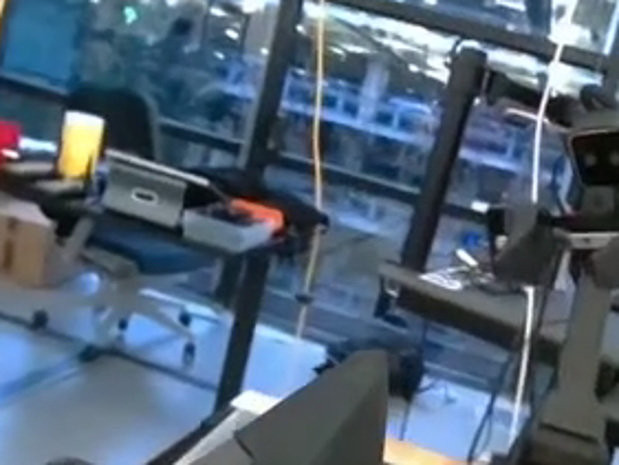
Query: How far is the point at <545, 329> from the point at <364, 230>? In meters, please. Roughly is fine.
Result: 2.70 m.
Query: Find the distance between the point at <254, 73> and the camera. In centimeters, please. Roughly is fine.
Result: 382 cm.
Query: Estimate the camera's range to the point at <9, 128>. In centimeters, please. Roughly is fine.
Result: 260 cm.
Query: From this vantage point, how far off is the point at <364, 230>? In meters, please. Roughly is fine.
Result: 3.70 m.
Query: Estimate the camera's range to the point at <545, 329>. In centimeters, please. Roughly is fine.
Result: 100 cm.
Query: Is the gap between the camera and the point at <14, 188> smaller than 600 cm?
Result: Yes.
